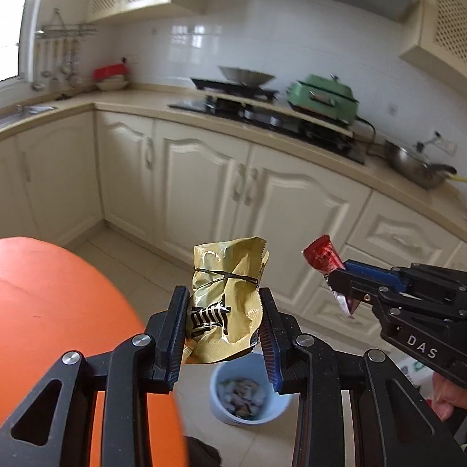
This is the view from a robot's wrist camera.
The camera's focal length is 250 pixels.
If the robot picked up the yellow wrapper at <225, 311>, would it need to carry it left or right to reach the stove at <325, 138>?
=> Right.
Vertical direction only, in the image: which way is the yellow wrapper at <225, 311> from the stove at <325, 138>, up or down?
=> Down.
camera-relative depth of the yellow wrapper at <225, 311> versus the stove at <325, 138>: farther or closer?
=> Closer.
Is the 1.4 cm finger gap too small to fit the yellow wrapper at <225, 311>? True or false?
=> True.
